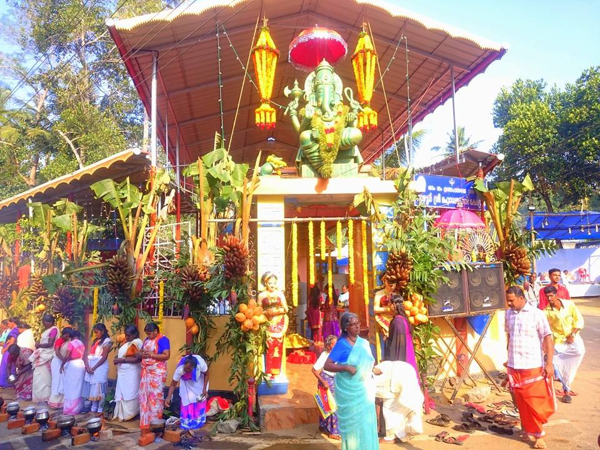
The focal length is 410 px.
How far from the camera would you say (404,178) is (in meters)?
6.73

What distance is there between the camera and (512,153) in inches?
923

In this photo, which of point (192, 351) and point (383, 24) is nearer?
point (192, 351)

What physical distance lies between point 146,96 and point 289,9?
3.96m

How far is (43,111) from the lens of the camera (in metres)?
22.1

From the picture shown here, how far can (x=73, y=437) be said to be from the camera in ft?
17.3

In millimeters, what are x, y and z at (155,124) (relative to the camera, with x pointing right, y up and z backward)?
(-3226, 2237, -9188)

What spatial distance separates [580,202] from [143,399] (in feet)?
103

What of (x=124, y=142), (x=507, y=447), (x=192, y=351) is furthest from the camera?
(x=124, y=142)

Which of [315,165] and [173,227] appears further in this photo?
[173,227]

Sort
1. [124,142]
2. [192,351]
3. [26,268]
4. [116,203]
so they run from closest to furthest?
[192,351]
[116,203]
[26,268]
[124,142]

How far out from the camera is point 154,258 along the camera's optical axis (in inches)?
299

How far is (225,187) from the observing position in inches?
262

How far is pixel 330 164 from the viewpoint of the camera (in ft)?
23.0

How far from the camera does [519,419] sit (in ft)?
18.7

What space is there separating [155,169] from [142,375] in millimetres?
3852

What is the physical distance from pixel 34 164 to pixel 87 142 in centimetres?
446

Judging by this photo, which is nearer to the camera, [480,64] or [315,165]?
[315,165]

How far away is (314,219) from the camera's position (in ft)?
20.2

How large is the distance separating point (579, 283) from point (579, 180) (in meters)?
5.79

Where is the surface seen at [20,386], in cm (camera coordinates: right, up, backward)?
(-529, -306, -780)

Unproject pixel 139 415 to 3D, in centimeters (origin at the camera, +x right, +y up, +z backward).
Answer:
(-243, -288, -624)

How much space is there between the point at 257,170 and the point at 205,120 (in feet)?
23.0
